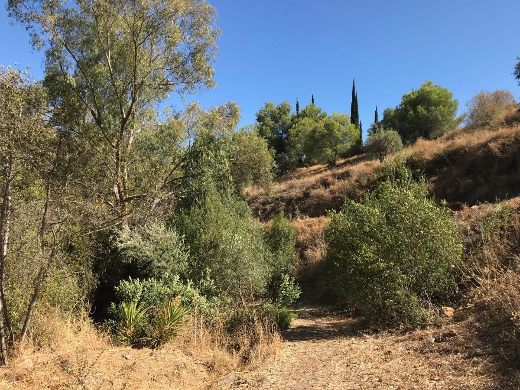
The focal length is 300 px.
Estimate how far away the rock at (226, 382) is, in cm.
455.5
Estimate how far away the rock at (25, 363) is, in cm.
480.5
